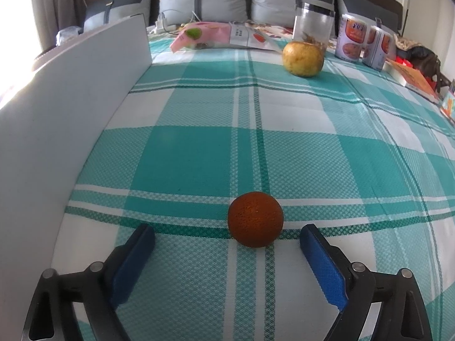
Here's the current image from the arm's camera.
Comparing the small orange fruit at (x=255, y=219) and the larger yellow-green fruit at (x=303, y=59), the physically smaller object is the small orange fruit.
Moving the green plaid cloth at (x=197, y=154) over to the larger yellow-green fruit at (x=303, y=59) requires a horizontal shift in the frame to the right.
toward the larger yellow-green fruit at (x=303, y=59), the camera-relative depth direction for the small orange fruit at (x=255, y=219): farther
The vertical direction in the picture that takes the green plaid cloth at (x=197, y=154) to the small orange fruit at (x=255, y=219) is down.
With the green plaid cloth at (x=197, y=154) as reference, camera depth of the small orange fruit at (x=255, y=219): closer.
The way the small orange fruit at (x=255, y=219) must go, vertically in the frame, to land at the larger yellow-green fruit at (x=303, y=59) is up.
